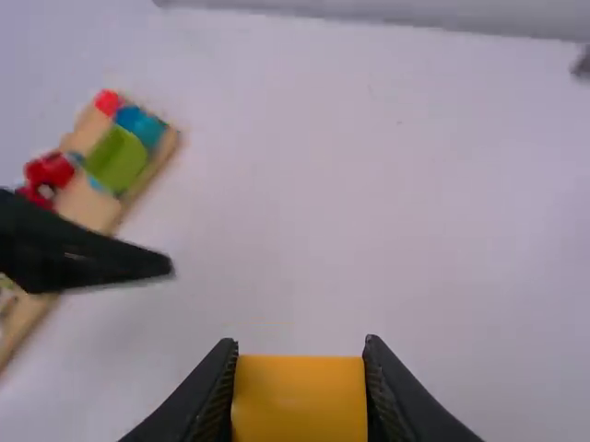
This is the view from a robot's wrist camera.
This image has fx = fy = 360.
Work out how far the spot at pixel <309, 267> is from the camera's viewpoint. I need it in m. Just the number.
0.263
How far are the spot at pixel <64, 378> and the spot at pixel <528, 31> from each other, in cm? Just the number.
48.8
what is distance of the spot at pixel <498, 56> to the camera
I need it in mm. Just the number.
268
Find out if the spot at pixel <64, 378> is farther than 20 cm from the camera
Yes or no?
Yes.
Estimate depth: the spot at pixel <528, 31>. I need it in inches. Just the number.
10.5
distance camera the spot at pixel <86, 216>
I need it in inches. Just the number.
16.8
